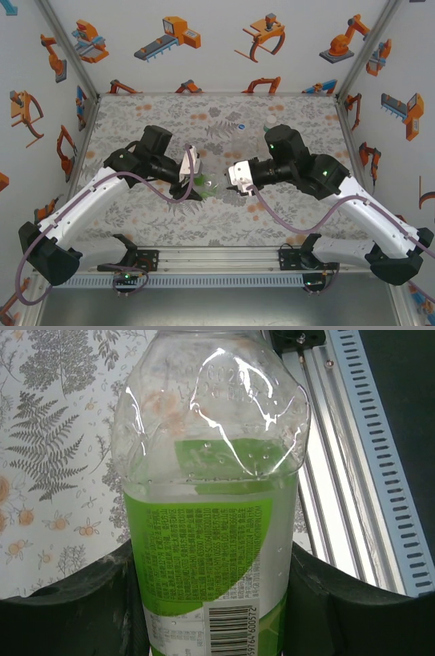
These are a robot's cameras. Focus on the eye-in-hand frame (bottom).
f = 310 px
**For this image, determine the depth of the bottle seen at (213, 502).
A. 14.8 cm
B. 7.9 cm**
B

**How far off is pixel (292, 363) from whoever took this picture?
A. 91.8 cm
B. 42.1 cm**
B

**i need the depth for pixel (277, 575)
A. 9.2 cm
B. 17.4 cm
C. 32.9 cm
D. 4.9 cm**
A

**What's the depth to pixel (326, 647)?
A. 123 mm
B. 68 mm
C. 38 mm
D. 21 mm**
B

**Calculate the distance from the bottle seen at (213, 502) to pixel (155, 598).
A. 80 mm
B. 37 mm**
B

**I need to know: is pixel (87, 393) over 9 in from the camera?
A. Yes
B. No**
A

